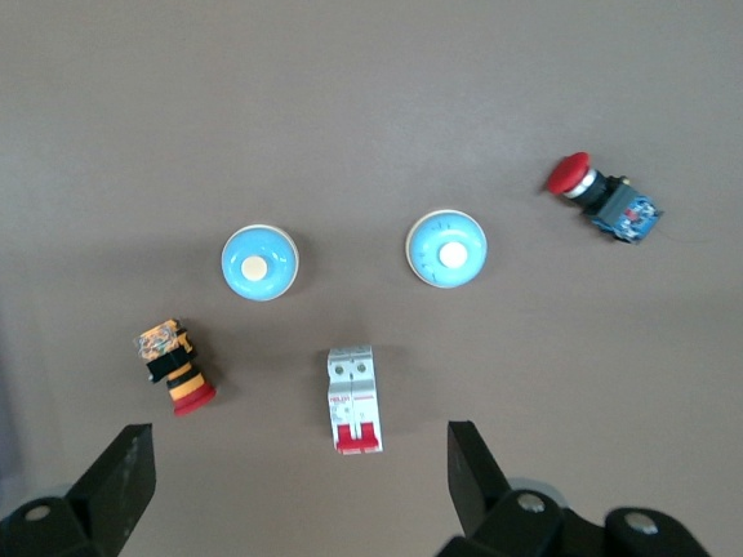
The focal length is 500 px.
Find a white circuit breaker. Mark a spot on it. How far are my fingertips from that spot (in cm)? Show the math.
Where the fingertips would meet: pixel (300, 431), depth ~ 16.4 cm
White circuit breaker: pixel (351, 392), depth ~ 37.5 cm
Forward = object depth - fingertip depth = 37.5 - 16.4 = 21.1 cm
Right of the fingertips ~ 2.5 cm
Down from the fingertips ~ 4.8 cm
Straight-line distance = sqrt(forward**2 + right**2 + down**2) = sqrt(21.1**2 + 2.5**2 + 4.8**2) = 21.8 cm
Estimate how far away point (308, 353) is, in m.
0.433
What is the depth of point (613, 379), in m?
0.418
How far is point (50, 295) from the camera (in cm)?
43.9
